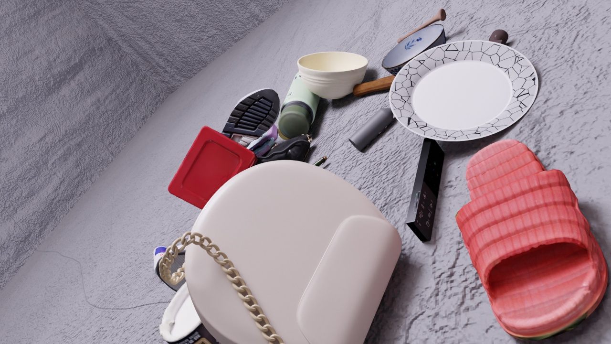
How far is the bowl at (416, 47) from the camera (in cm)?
72.4
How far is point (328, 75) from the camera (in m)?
0.91
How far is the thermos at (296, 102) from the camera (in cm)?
99.0
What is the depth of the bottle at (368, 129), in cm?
73.9
